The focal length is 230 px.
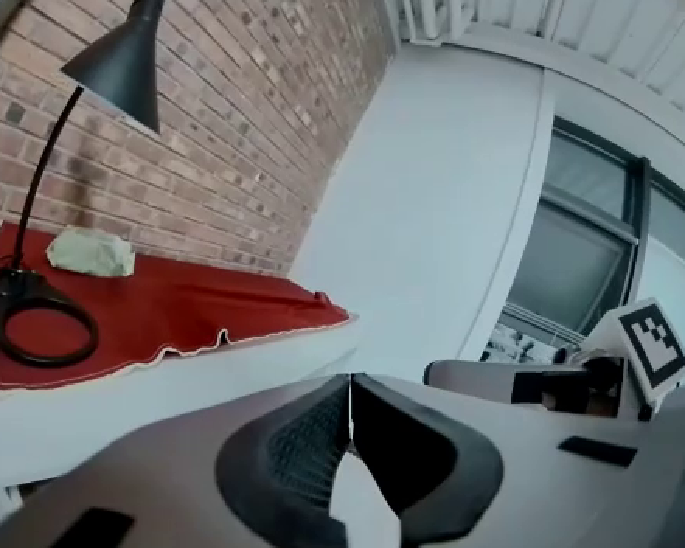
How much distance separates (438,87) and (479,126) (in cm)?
39.7

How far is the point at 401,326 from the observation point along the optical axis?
3.720ft

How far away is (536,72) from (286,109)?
5.569 feet

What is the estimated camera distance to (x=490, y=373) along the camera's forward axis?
0.419 ft

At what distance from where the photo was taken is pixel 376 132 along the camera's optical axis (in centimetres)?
128.2

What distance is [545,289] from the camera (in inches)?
47.69

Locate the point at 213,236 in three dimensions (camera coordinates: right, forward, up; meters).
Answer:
(-0.489, 0.823, 0.137)

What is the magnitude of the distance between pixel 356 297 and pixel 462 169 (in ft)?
2.924

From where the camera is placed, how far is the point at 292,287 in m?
1.020

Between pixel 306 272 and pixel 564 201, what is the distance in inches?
66.14

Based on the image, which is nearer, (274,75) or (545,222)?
(274,75)

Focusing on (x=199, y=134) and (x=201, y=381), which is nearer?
(x=201, y=381)

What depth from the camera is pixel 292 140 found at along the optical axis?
94.7 centimetres

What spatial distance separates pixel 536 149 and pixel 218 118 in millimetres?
1541

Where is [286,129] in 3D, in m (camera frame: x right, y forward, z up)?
(-0.243, 0.888, 0.616)

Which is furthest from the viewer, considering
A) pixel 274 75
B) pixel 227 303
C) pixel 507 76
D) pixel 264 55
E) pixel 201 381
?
pixel 507 76

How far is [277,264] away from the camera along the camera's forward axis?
1.251 m

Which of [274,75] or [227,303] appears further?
[274,75]

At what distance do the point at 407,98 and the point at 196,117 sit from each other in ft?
4.184

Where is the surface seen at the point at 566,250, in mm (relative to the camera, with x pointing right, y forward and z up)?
(1459, 1178, 130)

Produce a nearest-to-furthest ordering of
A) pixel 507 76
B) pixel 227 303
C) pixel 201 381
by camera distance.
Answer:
pixel 201 381, pixel 227 303, pixel 507 76

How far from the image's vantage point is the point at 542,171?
3.161 feet

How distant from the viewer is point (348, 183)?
1306 millimetres
